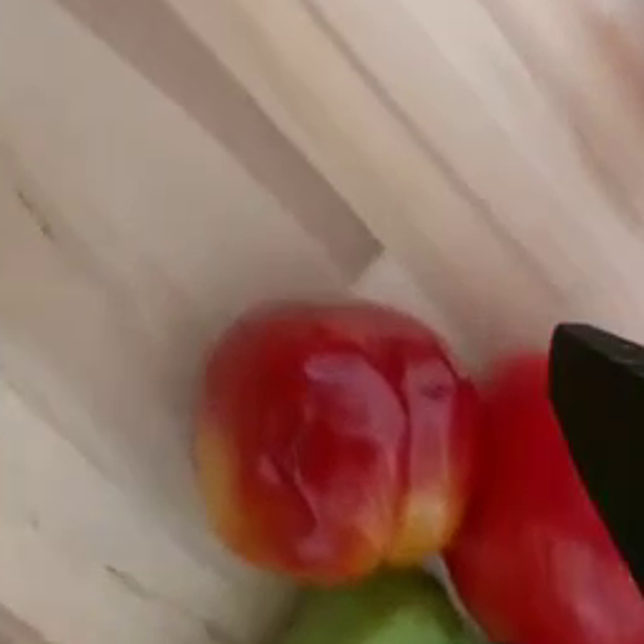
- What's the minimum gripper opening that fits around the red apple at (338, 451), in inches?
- 2.3 in.
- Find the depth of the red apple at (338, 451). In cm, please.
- 16.0 cm.
